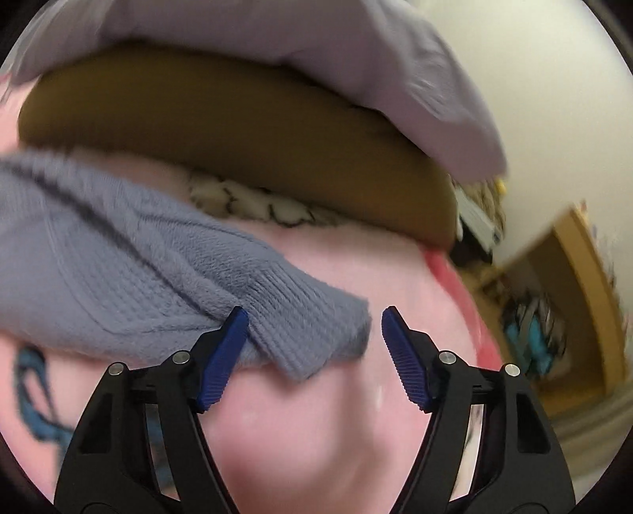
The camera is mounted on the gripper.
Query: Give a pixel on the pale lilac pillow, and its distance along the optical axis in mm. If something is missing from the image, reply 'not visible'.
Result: (316, 51), 106 millimetres
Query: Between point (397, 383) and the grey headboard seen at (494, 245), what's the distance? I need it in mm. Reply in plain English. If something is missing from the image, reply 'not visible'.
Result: not visible
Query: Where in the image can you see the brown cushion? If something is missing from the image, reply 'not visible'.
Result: (237, 131)
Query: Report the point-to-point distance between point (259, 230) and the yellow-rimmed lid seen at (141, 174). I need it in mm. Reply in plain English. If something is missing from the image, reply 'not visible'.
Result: not visible
